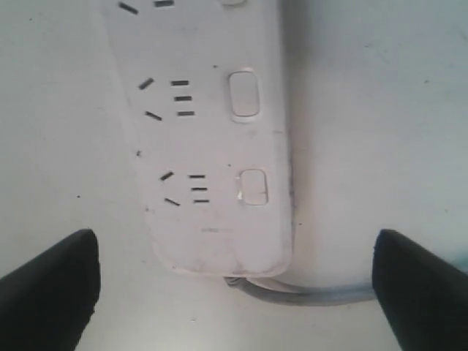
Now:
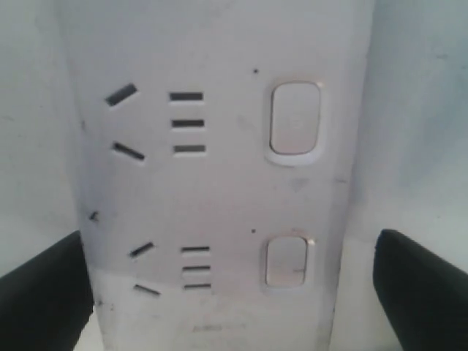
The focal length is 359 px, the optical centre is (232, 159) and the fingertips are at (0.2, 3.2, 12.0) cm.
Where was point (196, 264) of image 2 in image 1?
[199, 186]
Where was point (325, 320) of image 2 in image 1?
[285, 230]
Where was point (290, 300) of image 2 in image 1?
[260, 213]
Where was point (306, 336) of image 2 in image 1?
[275, 240]
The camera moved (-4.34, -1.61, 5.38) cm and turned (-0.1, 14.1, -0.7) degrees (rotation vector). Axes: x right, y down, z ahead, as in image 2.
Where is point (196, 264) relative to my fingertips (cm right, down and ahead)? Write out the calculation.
Match in image 1: (199, 186)
Lens distortion: small
With the camera's turn undone = (199, 186) rotated by (0.1, -14.1, 0.7) degrees = (106, 186)
Shift in x = 106 - 196 = -90 px
Pixels from centre = 106 - 232 = -126 px
Depth = (focal length * move right - pixels from centre * move ahead) / shift = (359 * (-4.34) - (-126) * 5.38) / (-90) = (-1558.06 - (-677.88)) / (-90) = -880.18 / (-90) = 9.8 cm
Right of the camera = (x - centre x) * depth / focal length = (196 - 232) * 9.8 / 359 = -1.0 cm
Down from the camera = (y - centre y) * depth / focal length = (264 - 159) * 9.8 / 359 = 2.9 cm
From the fingertips = (right, down, depth) - fingertips = (-1.0, 2.9, 9.8) - (0.2, 3.2, 12.0) = (-1.2, -0.3, -2.2) cm
Would the fingertips close on that exact spot? maybe
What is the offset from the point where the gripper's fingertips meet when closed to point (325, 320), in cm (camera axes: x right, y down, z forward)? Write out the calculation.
Match in image 1: (285, 230)
Lens distortion: small
With the camera's turn undone = (285, 230) rotated by (0.1, -14.1, 0.7) degrees = (195, 229)
Shift in x = 195 - 325 = -130 px
Pixels from centre = 195 - 232 = -37 px
Depth = (focal length * move right - pixels from centre * move ahead) / shift = (359 * (-4.34) - (-37) * 5.38) / (-130) = (-1558.06 - (-199.06)) / (-130) = -1359 / (-130) = 10.5 cm
Right of the camera = (x - centre x) * depth / focal length = (325 - 232) * 10.5 / 359 = 2.7 cm
Down from the camera = (y - centre y) * depth / focal length = (320 - 159) * 10.5 / 359 = 4.7 cm
From the fingertips = (right, down, depth) - fingertips = (2.7, 4.7, 10.5) - (0.2, 3.2, 12.0) = (2.5, 1.5, -1.5) cm
Would the fingertips close on that exact spot? maybe
